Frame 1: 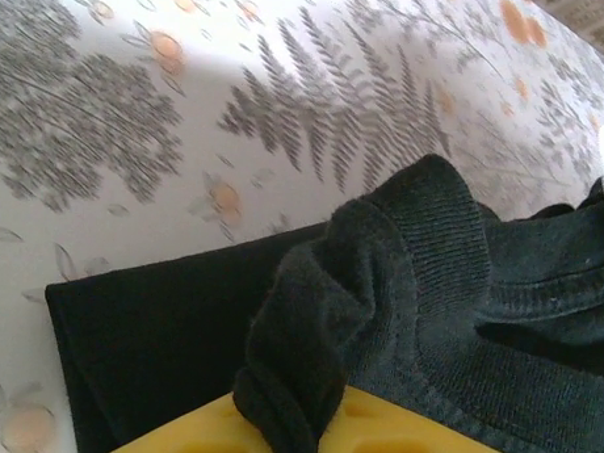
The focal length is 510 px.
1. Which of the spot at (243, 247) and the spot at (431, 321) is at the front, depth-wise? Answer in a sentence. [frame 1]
The spot at (431, 321) is nearer the lens.
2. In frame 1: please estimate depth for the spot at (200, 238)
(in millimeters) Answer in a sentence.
I'd estimate 176 millimetres.
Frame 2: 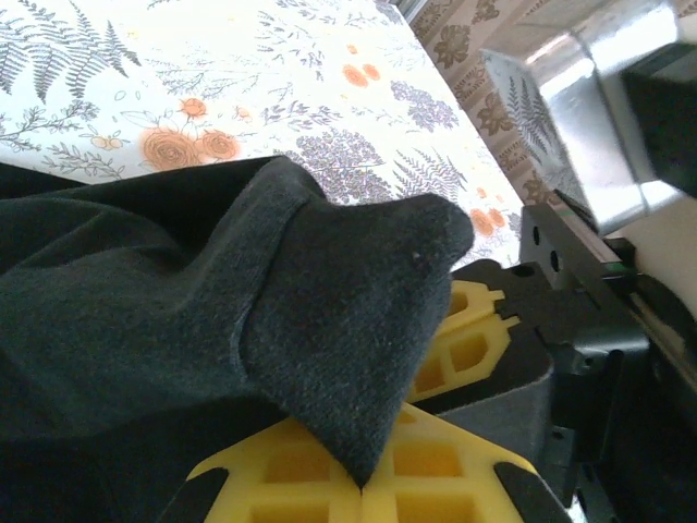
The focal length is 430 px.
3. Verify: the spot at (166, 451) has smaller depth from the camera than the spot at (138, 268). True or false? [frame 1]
true
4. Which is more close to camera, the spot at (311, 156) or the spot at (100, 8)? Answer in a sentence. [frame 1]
That's the spot at (100, 8).
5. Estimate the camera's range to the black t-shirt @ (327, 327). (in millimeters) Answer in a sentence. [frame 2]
I'd say 64 millimetres.
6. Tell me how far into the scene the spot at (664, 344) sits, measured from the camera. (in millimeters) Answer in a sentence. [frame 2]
It's 96 millimetres away.
